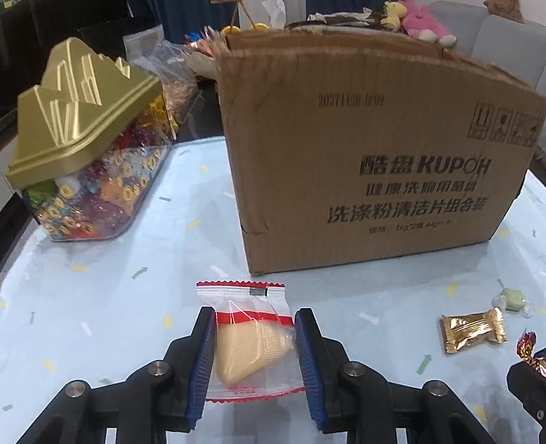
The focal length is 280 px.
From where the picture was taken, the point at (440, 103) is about 121 millimetres away.
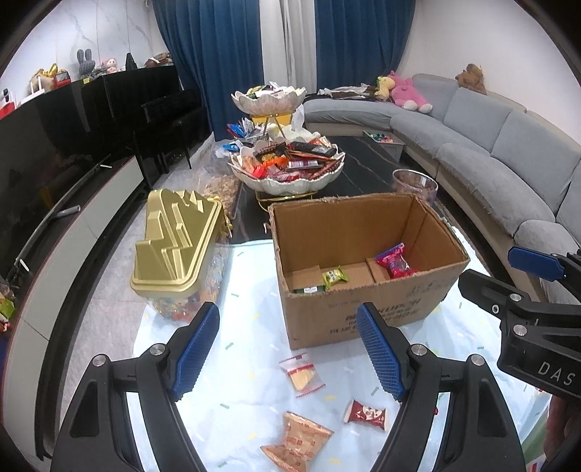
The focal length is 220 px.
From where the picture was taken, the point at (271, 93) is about 422 millimetres away.
